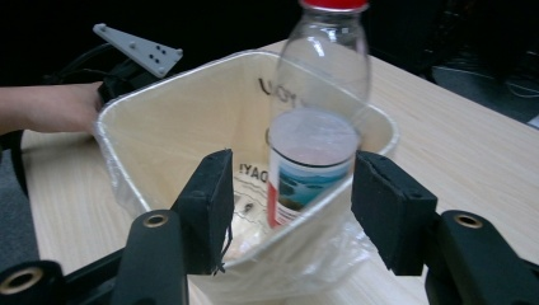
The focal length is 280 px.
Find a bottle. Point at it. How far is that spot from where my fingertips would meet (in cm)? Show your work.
Where the fingertips would meet: pixel (290, 168), depth: about 11.2 cm
Bottle: pixel (320, 85), depth: about 14.4 cm
Forward = object depth - fingertip depth = 14.4 - 11.2 = 3.2 cm
Right of the fingertips: about 1.8 cm
Down from the fingertips: about -4.1 cm
Total distance = sqrt(forward^2 + right^2 + down^2) = sqrt(3.2^2 + 1.8^2 + (-4.1)^2) = 5.5 cm
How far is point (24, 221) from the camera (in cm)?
103.3
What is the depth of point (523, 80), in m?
1.674
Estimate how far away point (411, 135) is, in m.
0.391
